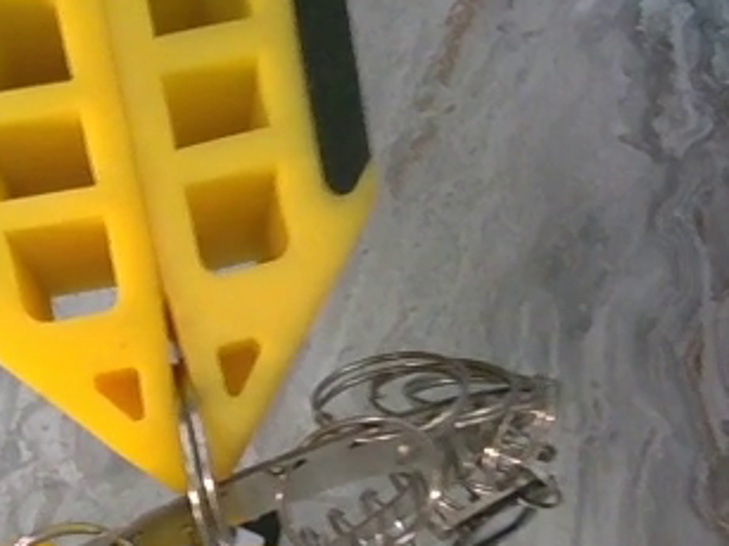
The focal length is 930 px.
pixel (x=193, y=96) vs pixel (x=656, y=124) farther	pixel (x=656, y=124)
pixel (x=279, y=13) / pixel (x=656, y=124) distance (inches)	11.3
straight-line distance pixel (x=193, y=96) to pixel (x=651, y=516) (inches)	9.2
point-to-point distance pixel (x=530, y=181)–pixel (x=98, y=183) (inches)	10.3
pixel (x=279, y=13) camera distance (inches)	3.8
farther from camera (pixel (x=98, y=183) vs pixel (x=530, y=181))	pixel (x=530, y=181)
